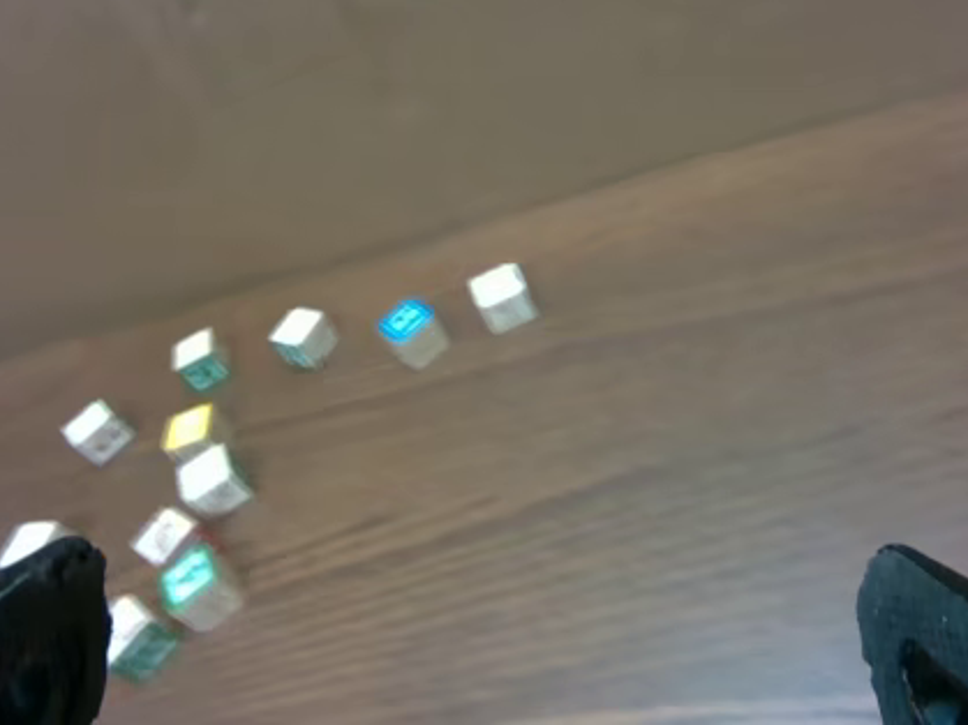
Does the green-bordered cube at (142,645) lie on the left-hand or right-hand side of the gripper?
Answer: left
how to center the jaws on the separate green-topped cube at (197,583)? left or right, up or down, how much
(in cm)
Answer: left by 16.9 cm / down by 23.7 cm
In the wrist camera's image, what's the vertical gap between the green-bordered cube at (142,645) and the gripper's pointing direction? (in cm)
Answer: down by 26.5 cm
